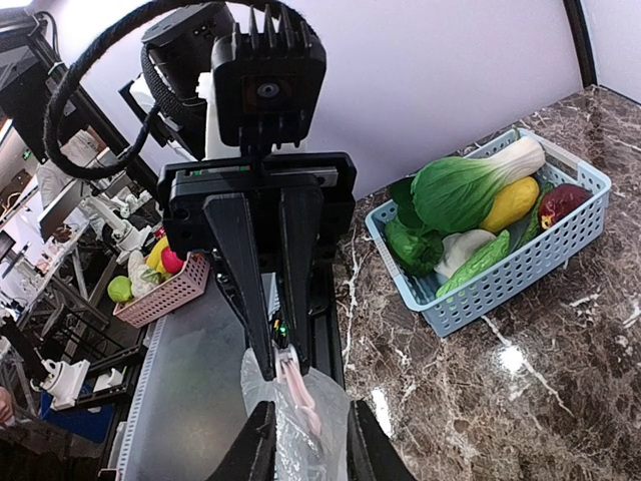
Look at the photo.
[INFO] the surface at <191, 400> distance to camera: 21.3 inches
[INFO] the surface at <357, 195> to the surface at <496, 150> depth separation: 10.7 inches
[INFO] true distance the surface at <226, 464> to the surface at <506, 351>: 14.5 inches
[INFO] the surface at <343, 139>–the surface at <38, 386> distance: 40.8 inches
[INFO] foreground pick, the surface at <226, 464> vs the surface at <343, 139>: The surface at <226, 464>
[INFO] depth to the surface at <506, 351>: 13.0 inches
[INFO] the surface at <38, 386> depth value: 27.4 inches
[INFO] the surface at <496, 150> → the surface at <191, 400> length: 26.0 inches
